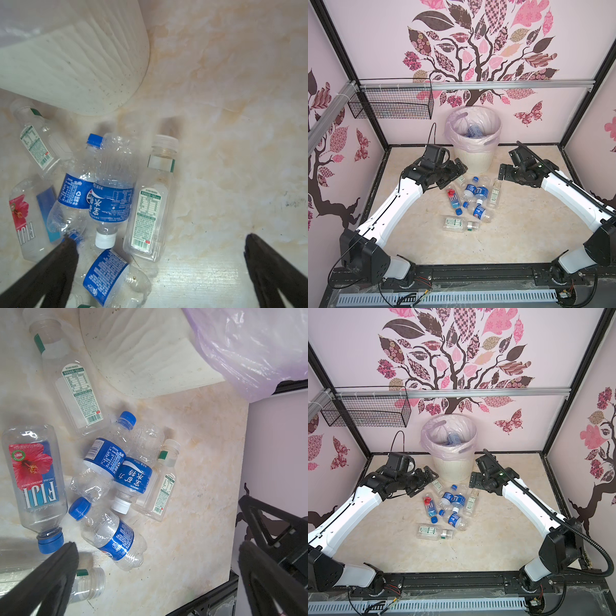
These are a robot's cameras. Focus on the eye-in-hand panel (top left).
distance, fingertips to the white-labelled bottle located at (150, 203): 14.4 centimeters
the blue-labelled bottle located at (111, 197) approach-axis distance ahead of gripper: 13.1 centimeters
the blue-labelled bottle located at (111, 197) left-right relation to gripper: left
